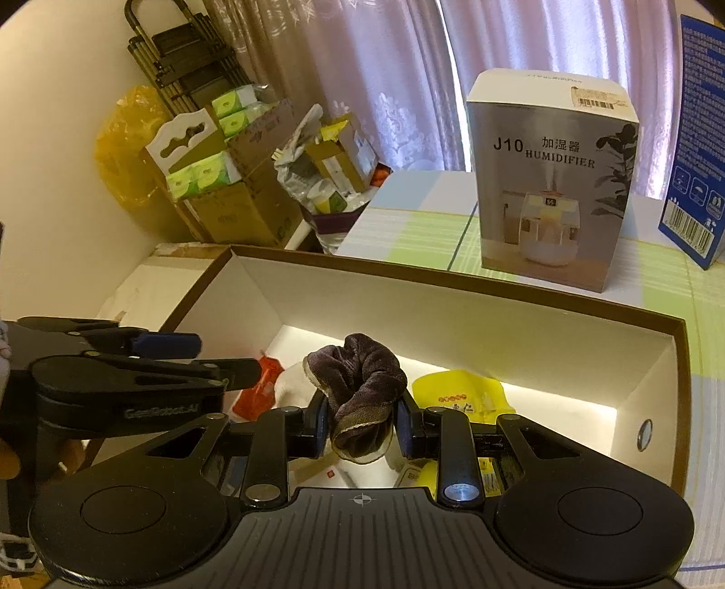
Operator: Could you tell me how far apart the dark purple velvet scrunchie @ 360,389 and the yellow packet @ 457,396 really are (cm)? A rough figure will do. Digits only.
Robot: 12
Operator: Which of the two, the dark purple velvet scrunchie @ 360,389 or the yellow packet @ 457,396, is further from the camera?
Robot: yellow packet
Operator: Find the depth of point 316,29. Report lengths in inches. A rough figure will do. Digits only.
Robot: 38
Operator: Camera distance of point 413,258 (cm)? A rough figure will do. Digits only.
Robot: 35
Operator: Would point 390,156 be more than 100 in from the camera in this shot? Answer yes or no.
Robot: no
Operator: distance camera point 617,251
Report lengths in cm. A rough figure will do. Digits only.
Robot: 28
